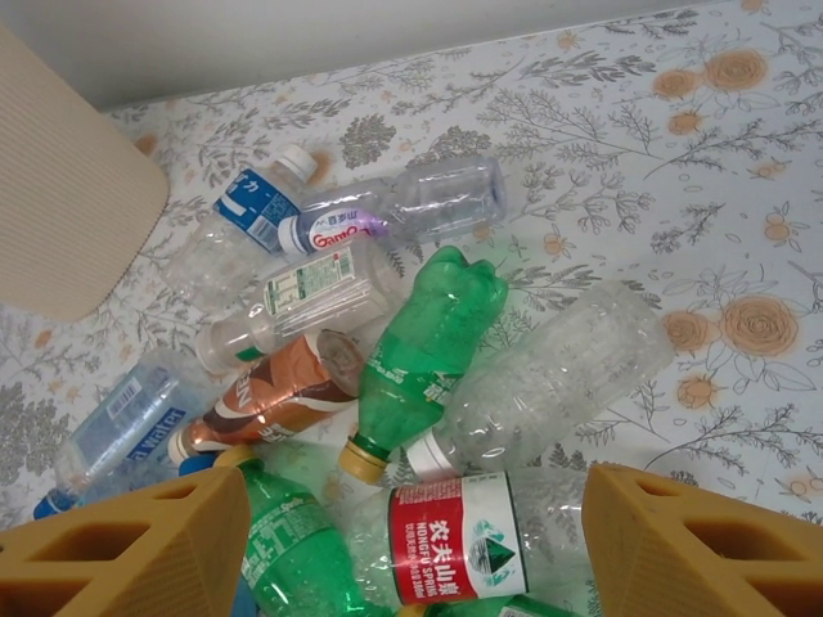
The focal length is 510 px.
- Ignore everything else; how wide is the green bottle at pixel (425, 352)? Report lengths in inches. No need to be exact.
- 2 inches
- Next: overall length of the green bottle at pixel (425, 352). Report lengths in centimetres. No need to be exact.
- 16 centimetres
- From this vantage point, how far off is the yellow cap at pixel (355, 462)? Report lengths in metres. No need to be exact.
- 0.32 metres
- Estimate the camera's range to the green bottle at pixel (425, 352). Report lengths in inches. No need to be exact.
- 12 inches
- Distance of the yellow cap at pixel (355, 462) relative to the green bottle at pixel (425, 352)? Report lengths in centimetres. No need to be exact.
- 8 centimetres
